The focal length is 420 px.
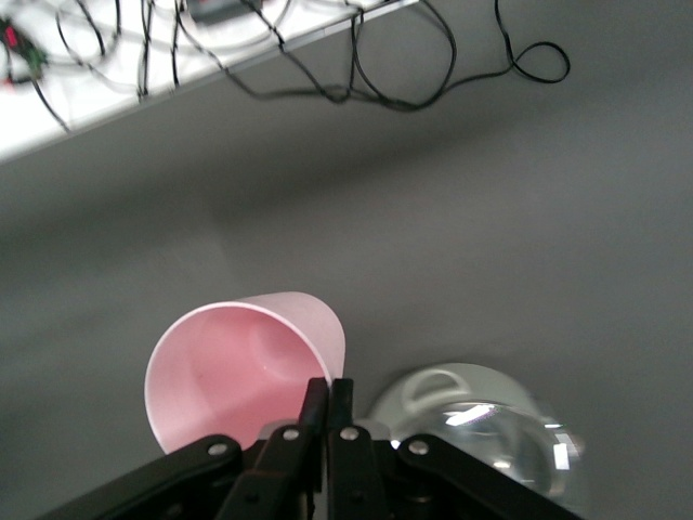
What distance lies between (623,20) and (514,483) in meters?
0.645

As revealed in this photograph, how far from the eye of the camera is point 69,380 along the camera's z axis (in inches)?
24.35

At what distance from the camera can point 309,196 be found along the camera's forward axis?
22.57 inches

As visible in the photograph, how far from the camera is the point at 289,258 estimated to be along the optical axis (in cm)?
58.3

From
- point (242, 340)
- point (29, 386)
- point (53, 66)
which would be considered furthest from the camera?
point (29, 386)

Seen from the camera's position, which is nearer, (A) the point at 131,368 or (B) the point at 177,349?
(B) the point at 177,349

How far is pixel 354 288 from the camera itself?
0.582 metres

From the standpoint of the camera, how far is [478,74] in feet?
1.792

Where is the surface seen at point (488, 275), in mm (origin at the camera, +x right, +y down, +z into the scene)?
(190, 19, 571)

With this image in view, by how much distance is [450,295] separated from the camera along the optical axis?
57.6 cm

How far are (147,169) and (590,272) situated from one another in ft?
2.049

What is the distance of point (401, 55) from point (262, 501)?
57.0 centimetres

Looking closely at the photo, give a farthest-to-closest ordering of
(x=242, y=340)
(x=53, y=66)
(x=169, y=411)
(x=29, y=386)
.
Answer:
(x=29, y=386) > (x=53, y=66) > (x=242, y=340) > (x=169, y=411)

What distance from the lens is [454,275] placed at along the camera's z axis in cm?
57.3

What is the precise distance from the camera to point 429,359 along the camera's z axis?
0.587 meters

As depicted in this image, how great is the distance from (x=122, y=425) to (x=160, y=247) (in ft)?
0.905

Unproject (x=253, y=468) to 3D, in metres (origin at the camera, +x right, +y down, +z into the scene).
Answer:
(-0.023, 0.050, 0.102)

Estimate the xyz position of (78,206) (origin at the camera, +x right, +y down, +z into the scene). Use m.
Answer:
(-0.386, -0.079, 0.592)

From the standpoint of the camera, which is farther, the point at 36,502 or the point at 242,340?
the point at 36,502

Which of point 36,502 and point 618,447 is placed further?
point 36,502

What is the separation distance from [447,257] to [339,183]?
178 mm

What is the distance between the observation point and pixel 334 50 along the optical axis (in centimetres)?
55.3

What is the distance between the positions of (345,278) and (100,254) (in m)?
0.355
